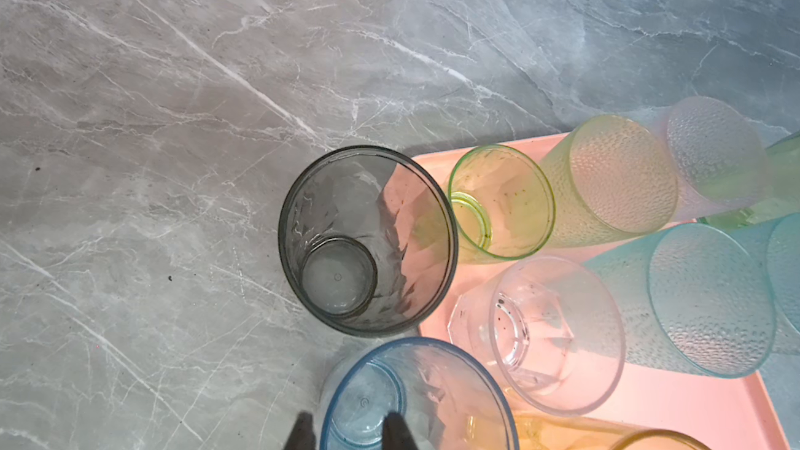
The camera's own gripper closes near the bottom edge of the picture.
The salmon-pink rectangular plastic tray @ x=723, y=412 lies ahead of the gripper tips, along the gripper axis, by 16 centimeters.
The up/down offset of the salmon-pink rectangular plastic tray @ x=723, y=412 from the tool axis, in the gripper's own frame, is 20 centimeters down.
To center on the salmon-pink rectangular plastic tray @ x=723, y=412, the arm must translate right.
